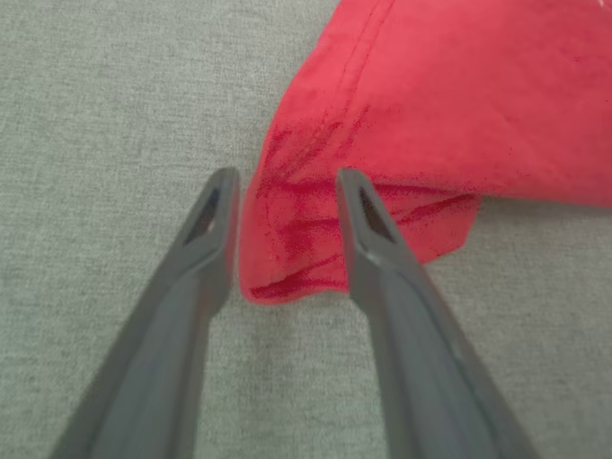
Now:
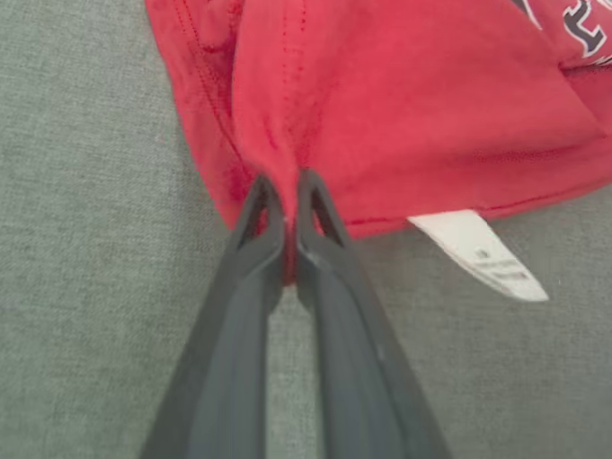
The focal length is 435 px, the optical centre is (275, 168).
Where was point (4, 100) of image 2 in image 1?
[0, 220]
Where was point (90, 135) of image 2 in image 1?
[88, 247]
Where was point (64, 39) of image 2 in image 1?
[58, 146]
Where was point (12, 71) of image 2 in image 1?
[7, 188]
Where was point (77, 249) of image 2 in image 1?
[82, 377]
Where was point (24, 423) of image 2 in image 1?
out of view
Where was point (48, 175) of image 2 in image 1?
[47, 298]
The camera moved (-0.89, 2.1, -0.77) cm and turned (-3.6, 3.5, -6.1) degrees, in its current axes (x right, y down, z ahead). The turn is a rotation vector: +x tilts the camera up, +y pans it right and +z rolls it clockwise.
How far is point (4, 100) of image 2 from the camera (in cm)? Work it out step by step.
Match in image 1: (0, 220)
Lens distortion: small
Corrected for the turn = (0, 220) rotated by (3.6, -3.5, 6.1) degrees = (-40, 162)
Parallax in y = 162 - 100 = 62 px
Pixels from centre = 162 - 168 = -6 px
Depth = (focal length × move down - pixels from centre × move ahead) / parallax = (435 × 2.1 - (-6) × (-0.77)) / 62 = (913.5 - 4.62) / 62 = 908.88 / 62 = 14.7 cm
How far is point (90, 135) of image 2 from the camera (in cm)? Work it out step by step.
Match in image 1: (88, 247)
Lens distortion: small
Corrected for the turn = (88, 247) rotated by (3.6, -3.5, 6.1) degrees = (51, 199)
Parallax in y = 199 - 135 = 64 px
Pixels from centre = 199 - 168 = 31 px
Depth = (focal length × move down - pixels from centre × move ahead) / parallax = (435 × 2.1 - 31 × (-0.77)) / 64 = (913.5 - (-23.87)) / 64 = 937.37 / 64 = 14.6 cm
